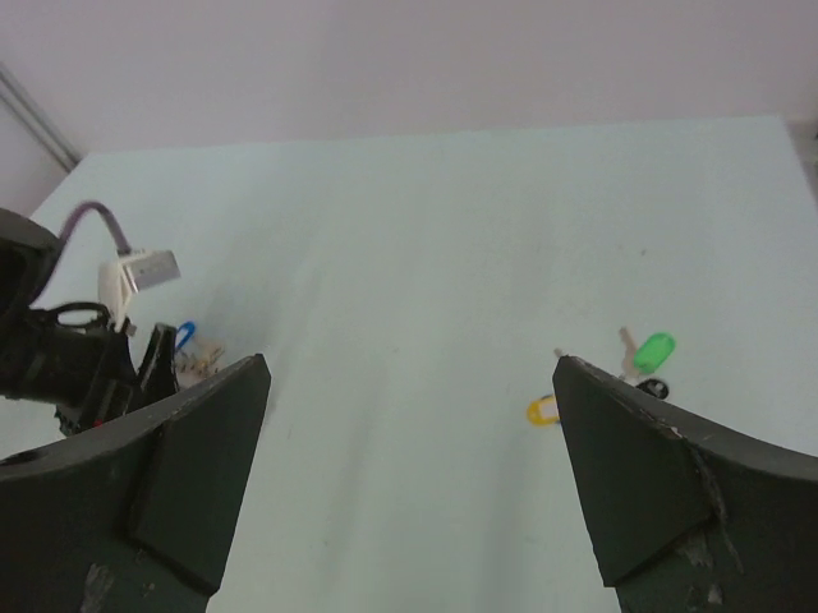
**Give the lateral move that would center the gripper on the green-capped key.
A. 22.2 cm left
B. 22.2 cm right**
B.

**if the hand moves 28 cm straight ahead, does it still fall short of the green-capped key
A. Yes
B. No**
B.

